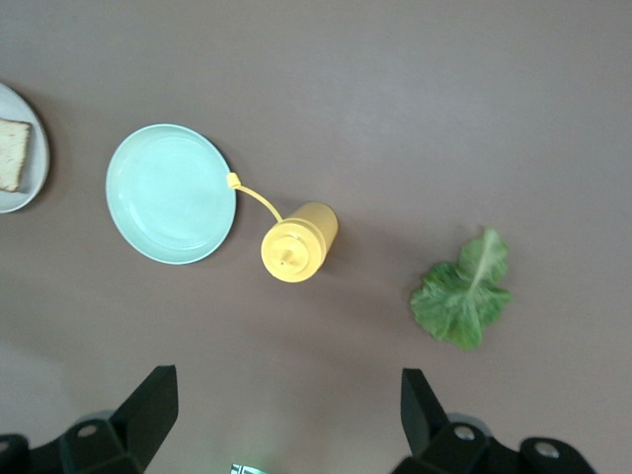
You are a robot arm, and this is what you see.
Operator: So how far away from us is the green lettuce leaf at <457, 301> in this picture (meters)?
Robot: Around 0.508 meters.
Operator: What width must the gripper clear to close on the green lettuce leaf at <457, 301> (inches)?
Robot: Around 4.2 inches.
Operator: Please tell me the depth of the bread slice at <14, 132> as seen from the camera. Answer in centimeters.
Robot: Around 57.4 centimeters.
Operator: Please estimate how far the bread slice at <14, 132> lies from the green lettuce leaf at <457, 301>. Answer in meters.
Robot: Around 0.695 meters.
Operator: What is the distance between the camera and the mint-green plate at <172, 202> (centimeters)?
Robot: Around 56.1 centimeters.
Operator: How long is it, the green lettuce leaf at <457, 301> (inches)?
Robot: Around 6.1 inches.
